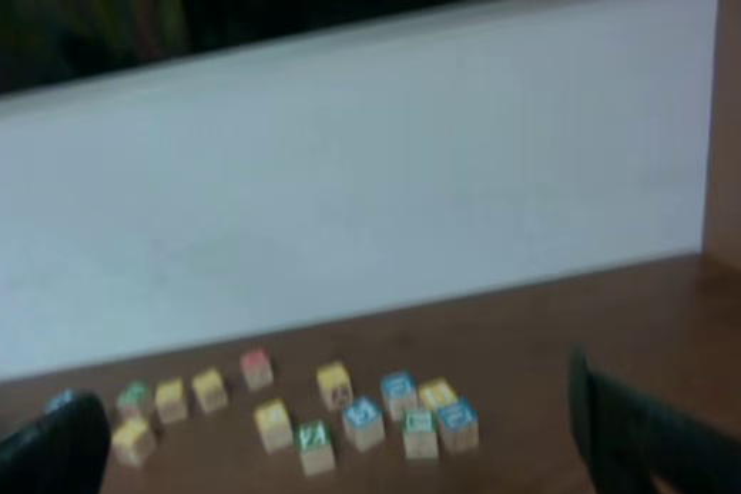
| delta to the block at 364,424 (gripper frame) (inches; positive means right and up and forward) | [1.4, -10.3, 10.3] |
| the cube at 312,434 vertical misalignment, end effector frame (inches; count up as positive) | -10.6 |
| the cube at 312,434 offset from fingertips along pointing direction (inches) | 10.2 |
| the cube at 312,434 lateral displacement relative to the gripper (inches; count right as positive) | -0.6 |
